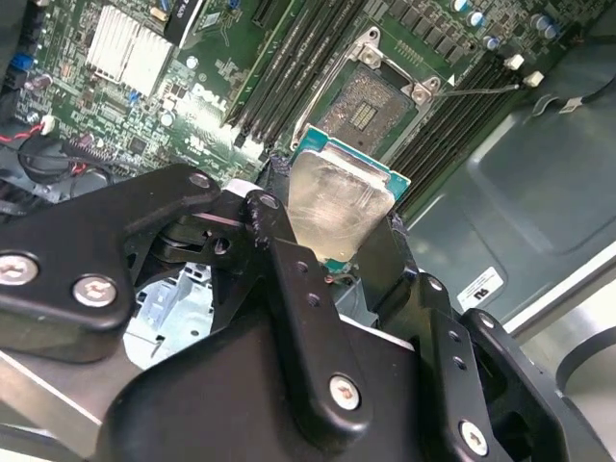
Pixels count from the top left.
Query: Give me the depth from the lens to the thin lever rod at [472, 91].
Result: 27.3 cm, roughly.
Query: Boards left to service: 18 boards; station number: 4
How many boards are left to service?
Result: There are 18 boards left to service.
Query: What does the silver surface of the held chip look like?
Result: It looks dull and uneven, with smudges and scratch-like marks.
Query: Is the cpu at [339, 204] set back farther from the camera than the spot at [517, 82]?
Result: No
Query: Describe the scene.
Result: A black robotic gripper holds a square processor with a silver top above a green circuit board. The board has a socket with metal levers, long black memory slots and a white finned heatsink. A grey metal panel with a white label is on the right.
